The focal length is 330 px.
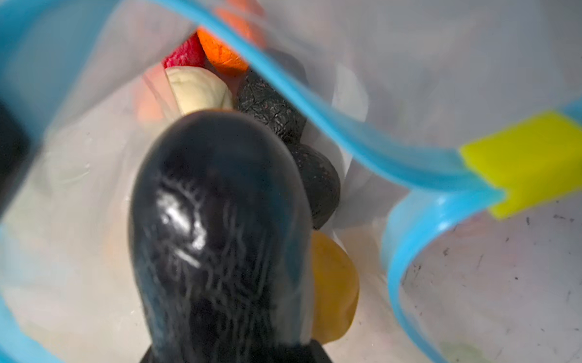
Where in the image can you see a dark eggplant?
(220, 228)

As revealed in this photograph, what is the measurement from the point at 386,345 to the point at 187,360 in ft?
0.647

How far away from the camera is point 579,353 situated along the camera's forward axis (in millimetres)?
219

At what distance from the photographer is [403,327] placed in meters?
0.234

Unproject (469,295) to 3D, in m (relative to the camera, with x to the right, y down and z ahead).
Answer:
(0.107, 0.066, 0.232)

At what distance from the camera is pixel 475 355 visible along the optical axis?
22.6cm

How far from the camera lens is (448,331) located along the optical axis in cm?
23.0

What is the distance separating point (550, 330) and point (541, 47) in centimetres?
16.7

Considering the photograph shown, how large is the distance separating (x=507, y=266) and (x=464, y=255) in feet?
0.073

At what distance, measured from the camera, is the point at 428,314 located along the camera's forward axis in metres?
0.234

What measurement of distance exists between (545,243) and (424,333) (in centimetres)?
8.7

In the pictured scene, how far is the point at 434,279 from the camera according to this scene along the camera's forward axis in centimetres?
23.7

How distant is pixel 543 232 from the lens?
231 mm

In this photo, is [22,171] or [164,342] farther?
[164,342]

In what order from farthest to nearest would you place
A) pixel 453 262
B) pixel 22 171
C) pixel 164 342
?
pixel 453 262, pixel 164 342, pixel 22 171

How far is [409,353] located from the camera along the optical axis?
232mm

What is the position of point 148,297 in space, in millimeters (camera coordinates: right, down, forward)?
(-31, 23, 67)
